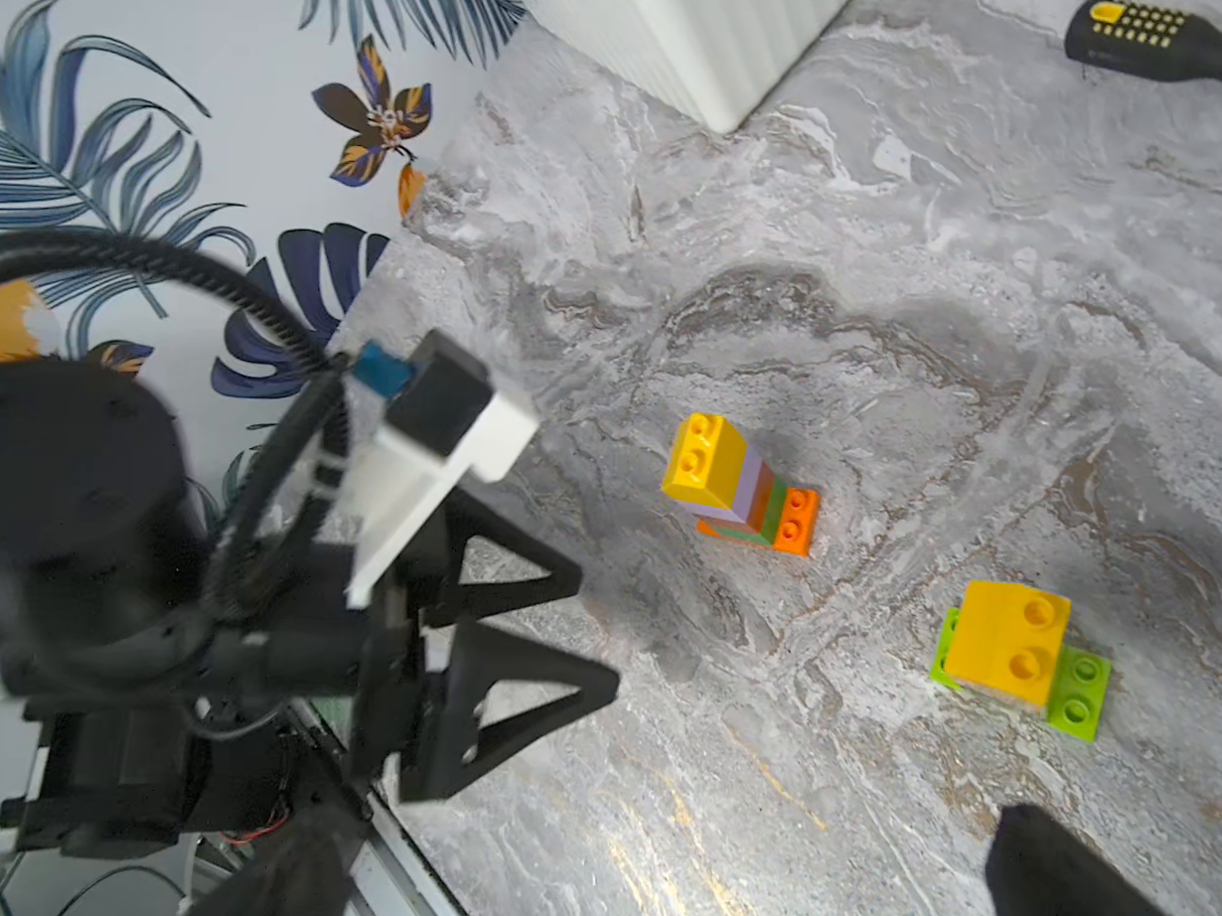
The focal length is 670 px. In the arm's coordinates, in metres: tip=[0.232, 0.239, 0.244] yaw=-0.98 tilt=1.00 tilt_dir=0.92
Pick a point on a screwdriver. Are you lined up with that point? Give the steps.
Screwdriver: at (1165, 43)
Where the gripper would land if lowered straight down: (924, 830)
Gap right in the image: about 0.170 m
Gap up in the image: about 0.330 m
Image right, in the arm's axes = (cos(yaw), sin(yaw)) = (cos(-0.98), sin(-0.98)) = (0.557, -0.830)
Image up, in the arm's axes = (-sin(yaw), cos(yaw)) = (0.830, 0.557)
Move = gap right * image right + gap up * image up = 0.170 * (0.557, -0.830) + 0.330 * (0.830, 0.557) = (0.369, 0.043) m
Target = tip + move = (0.232, 0.239) + (0.369, 0.043) = (0.601, 0.282) m
Length of the move = sqrt(0.369^2 + 0.043^2) = 0.371 m
Lined up (within 0.02 m)? 0.371 >= 0.02, so no
